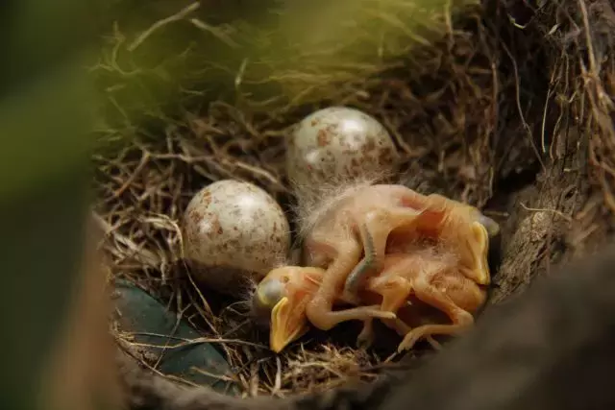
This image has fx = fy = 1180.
How far does the speckled egg near 233,234 lie from the point of view of this shot in inches?
8.8
What's the spatial distance between the spot at pixel 321,207 and the speckled egg near 233,234 in inches?
0.7
Where along the depth axis is the egg shell near 339,147, counting from the camera in inches?
9.1
